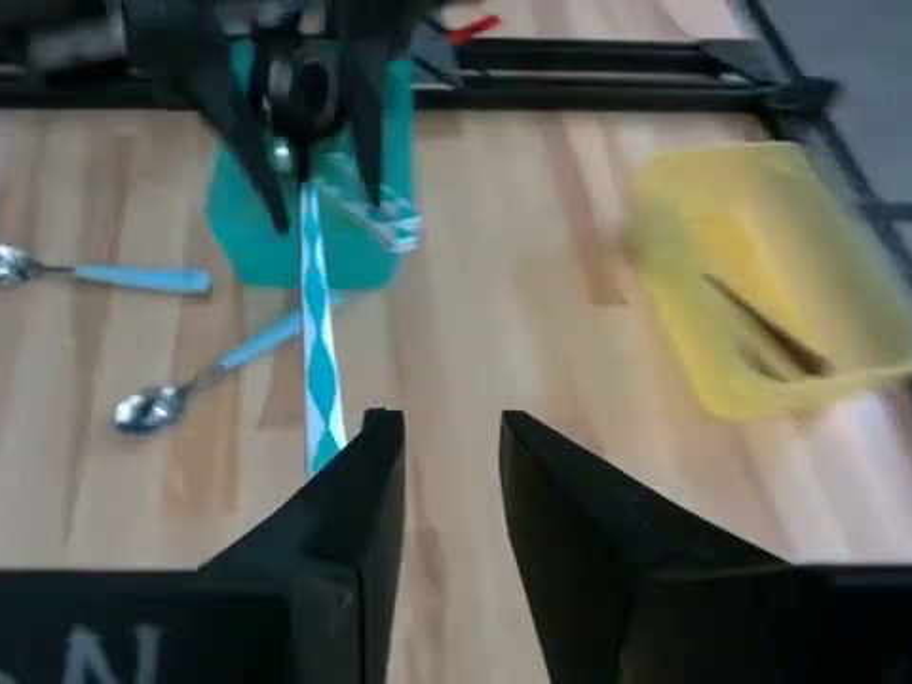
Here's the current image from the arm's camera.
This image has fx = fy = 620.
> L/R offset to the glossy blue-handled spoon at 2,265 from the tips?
Best guess: 10.7 in left.
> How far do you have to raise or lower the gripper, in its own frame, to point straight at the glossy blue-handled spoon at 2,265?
You'd move 1.6 in down.
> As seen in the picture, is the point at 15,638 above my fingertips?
No.
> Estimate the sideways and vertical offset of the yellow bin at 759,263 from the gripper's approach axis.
Shift 10.1 in right and 2.2 in down.
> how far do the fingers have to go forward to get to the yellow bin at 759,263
Close to 14.3 in.
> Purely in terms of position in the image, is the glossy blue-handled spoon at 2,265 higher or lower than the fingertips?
The glossy blue-handled spoon at 2,265 is higher in the image.
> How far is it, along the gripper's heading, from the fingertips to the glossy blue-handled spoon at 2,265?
It's 11.5 in.
